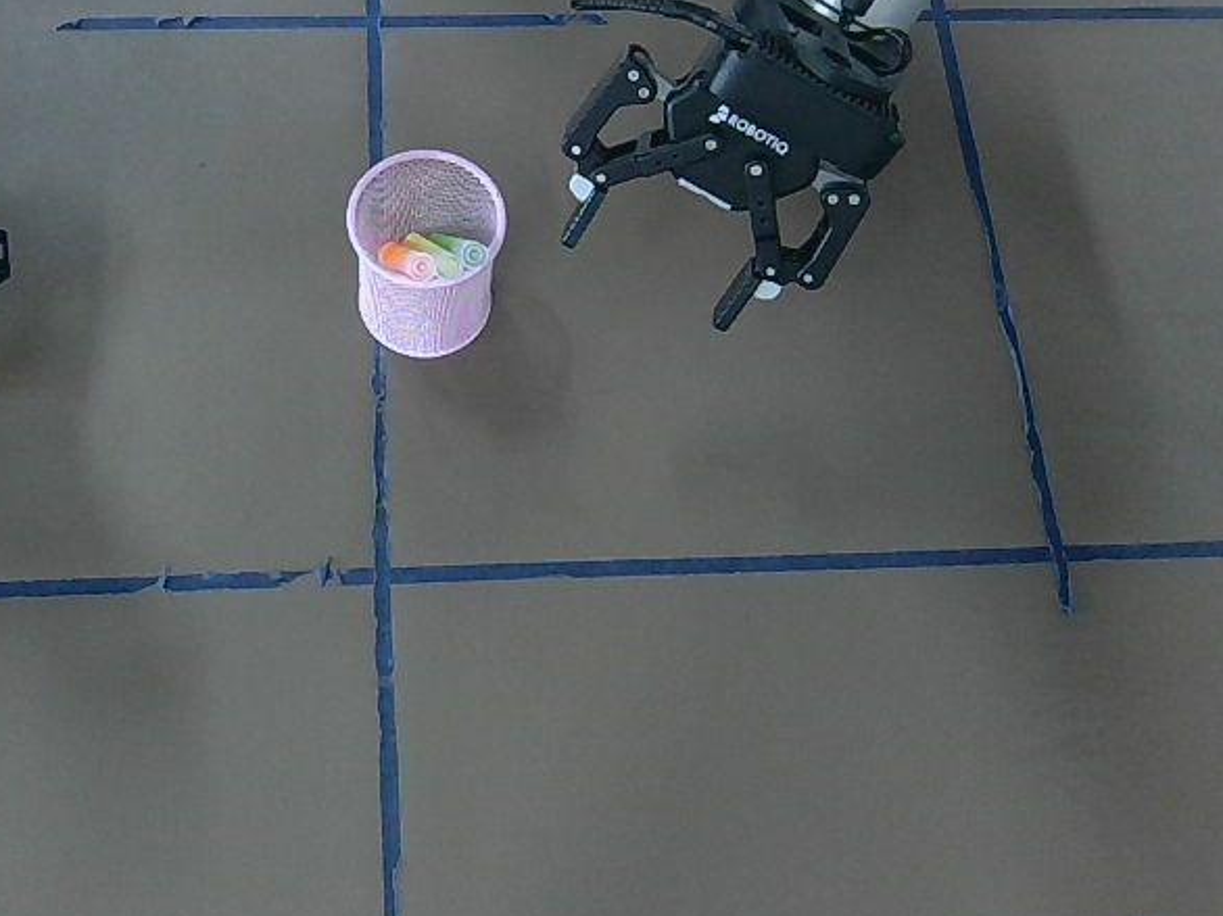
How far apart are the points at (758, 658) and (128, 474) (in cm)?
38.2
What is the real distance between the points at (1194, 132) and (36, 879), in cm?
87.4
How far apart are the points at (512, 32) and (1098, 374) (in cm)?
44.9
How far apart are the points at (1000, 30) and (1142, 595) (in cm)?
41.4
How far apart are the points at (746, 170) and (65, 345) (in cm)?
43.0
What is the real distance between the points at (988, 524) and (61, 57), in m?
0.670
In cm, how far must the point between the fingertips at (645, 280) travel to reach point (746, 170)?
8.4
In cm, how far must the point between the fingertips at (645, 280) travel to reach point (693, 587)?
19.5
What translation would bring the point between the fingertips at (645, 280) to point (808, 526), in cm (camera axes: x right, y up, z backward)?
10.7, -13.8, -9.5
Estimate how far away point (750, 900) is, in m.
0.771
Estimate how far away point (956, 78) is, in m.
1.003
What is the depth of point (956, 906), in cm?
77.3
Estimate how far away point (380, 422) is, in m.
0.875
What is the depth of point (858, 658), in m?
0.828
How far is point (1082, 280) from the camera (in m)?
0.931
